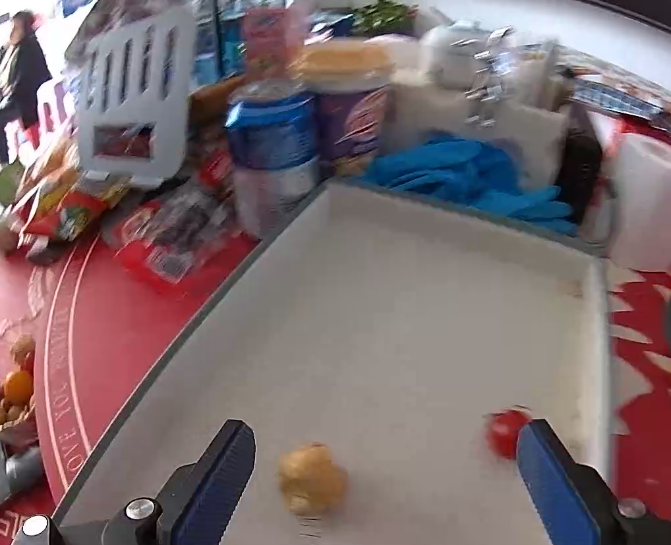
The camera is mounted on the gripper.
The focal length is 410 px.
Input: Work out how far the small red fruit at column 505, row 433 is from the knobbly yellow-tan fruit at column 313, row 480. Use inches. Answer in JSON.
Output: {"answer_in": 3.4}
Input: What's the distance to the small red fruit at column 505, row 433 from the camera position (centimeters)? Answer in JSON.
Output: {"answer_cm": 15.9}
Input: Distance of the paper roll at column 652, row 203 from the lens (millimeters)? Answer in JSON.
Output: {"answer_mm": 238}
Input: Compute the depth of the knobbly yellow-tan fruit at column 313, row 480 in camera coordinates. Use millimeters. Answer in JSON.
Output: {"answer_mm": 144}
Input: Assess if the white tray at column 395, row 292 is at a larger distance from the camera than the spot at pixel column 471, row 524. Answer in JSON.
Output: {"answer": true}
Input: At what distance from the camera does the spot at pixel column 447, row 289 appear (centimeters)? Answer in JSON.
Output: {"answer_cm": 25.6}
